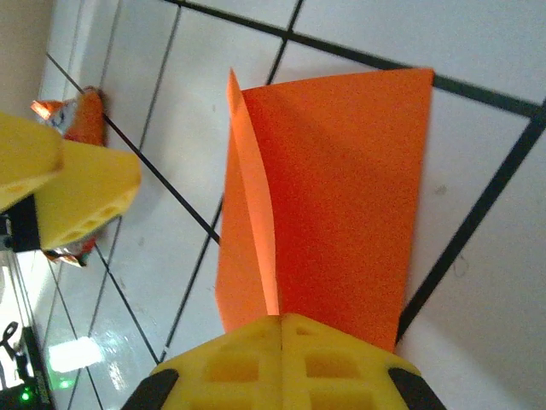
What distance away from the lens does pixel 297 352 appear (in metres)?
0.07

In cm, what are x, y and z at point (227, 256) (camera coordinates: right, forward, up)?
(-2.2, 16.4, -2.3)

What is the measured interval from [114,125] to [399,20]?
229 millimetres

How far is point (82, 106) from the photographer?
0.873 ft

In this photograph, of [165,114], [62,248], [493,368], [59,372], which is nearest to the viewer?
[493,368]

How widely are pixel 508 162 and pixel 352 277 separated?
0.06 meters

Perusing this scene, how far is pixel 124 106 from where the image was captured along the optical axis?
0.837 ft

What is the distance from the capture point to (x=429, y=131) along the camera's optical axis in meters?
0.10

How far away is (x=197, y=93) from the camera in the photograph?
0.19 metres

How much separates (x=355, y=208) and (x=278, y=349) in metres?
0.06

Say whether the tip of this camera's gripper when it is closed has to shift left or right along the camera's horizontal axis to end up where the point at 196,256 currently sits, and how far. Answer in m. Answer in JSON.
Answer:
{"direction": "left", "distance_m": 0.044}

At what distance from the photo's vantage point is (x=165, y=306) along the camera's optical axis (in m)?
0.21

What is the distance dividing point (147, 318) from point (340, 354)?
0.19 m

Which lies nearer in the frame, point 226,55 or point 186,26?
point 226,55

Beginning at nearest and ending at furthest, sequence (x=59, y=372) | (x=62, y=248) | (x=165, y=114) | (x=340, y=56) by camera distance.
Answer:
(x=340, y=56) < (x=165, y=114) < (x=62, y=248) < (x=59, y=372)

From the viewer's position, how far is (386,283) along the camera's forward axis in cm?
11.0

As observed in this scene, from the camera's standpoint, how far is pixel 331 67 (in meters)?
0.13

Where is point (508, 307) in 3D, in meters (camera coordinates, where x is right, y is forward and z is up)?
(0.062, 0.088, -0.026)

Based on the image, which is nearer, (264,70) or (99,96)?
(264,70)

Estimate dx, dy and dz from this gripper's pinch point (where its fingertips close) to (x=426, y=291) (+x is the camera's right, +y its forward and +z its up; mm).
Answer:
(45, 9, 9)

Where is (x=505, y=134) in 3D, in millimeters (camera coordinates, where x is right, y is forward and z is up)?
(62, 89, 20)

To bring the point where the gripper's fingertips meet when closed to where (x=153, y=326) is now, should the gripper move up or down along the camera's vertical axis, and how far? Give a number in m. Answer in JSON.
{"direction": "down", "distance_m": 0.042}

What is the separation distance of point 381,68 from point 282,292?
0.09 m

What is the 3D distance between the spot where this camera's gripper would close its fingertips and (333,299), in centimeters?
3.5

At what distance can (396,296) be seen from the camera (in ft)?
0.35

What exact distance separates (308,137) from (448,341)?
0.08 m
